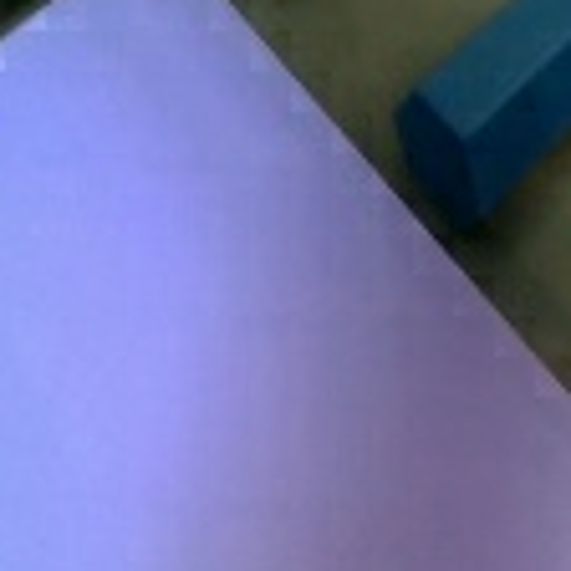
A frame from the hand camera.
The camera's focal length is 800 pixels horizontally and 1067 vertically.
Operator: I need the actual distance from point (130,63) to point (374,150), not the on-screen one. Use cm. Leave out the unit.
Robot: 6.9
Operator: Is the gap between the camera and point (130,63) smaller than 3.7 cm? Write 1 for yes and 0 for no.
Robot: 0
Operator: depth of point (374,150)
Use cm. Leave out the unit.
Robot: 15.1
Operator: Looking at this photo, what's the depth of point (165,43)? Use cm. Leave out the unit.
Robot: 9.1
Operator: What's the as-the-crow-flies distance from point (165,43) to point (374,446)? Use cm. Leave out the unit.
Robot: 4.3
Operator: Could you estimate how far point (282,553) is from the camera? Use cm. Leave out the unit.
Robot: 6.7
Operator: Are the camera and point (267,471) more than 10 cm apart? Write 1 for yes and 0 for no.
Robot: 0
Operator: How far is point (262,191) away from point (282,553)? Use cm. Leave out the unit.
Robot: 2.8
